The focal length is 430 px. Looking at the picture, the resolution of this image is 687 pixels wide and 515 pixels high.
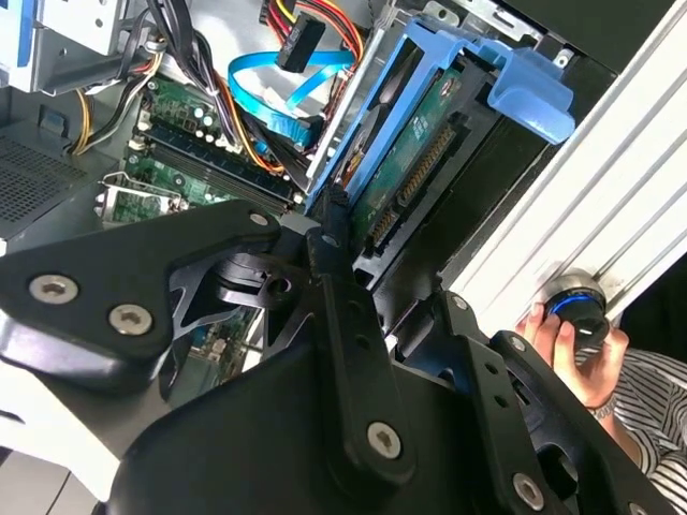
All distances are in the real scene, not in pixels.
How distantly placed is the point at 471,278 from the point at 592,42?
0.303 meters

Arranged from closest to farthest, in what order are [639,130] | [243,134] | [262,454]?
[262,454], [243,134], [639,130]

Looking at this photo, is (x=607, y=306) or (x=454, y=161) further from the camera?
(x=607, y=306)

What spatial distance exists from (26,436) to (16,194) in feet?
1.016

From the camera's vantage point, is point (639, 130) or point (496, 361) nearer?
point (496, 361)

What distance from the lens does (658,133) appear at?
1.222 ft

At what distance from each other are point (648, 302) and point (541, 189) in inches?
18.42

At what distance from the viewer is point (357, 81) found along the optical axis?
0.222 metres

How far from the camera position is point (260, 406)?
0.219 ft

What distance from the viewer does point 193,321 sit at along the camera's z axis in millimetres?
97

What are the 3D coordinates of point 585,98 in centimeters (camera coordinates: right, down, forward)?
(11.3, -7.3, 19.5)

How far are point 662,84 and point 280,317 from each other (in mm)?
407

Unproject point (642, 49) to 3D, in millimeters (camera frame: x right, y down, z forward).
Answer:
(243, -166, 340)

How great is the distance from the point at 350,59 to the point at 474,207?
0.181 meters

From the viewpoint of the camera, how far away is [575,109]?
198mm

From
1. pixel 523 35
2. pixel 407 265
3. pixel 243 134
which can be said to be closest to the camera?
pixel 407 265

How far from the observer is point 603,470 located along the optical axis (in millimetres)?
84

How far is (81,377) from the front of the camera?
6.2 centimetres

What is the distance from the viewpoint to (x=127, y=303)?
69mm

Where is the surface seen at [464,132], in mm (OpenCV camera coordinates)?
(32, -32, 112)

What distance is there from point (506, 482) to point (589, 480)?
3.3cm

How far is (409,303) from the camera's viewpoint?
0.135 m

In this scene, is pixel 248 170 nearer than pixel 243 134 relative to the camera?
No
